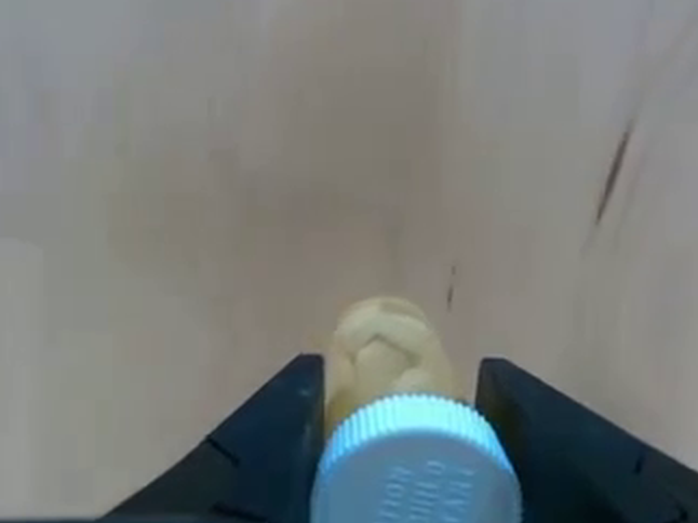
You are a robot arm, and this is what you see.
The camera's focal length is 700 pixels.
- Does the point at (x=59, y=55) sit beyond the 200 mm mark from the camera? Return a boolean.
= false
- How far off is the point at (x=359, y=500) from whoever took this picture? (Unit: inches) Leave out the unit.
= 3.0
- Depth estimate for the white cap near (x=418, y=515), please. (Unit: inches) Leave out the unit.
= 3.0
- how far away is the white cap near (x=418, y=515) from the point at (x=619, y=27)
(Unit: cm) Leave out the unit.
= 14.5
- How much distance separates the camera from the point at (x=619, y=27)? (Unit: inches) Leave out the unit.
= 6.9
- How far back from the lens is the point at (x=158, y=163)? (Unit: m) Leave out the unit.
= 0.172
